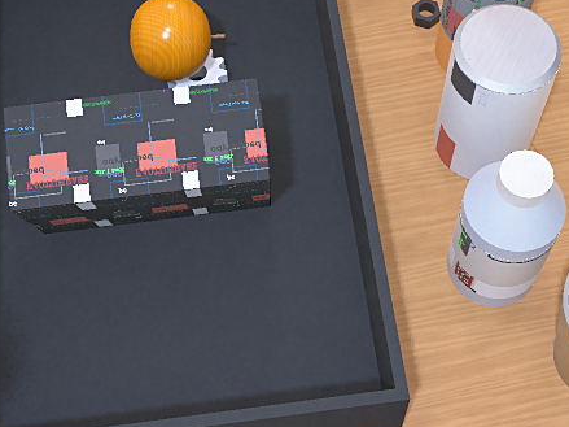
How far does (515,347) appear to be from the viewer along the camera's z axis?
67.5cm

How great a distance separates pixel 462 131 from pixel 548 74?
76 mm

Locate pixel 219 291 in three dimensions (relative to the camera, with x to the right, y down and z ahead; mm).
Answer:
(-43, 51, 694)

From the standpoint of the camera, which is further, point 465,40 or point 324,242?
point 324,242

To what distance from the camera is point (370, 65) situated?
0.771 m

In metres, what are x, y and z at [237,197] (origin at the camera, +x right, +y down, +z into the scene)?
(-0.030, -0.010, 0.674)

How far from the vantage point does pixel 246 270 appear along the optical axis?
699 millimetres

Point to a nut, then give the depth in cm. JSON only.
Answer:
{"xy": [427, 7], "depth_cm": 78.7}

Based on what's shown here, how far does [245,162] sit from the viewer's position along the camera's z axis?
0.629 m

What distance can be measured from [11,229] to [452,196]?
303mm

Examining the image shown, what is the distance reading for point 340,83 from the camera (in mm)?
682

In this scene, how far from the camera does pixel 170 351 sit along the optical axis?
677 millimetres

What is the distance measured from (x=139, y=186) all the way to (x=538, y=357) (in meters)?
0.275

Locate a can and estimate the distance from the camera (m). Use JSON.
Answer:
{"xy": [495, 86], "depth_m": 0.620}

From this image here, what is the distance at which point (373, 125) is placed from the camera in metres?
0.749

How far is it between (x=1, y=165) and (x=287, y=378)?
0.830ft

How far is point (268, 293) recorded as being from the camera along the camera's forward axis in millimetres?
692
